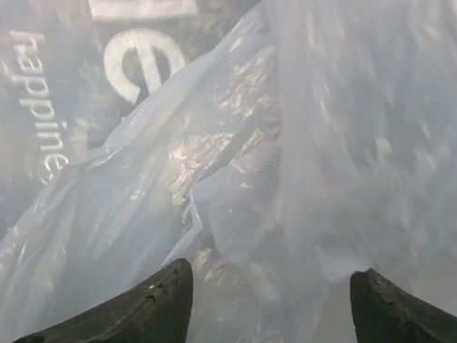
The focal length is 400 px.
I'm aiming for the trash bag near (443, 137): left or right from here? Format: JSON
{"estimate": "right"}
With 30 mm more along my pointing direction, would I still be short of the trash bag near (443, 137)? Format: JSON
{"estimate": true}
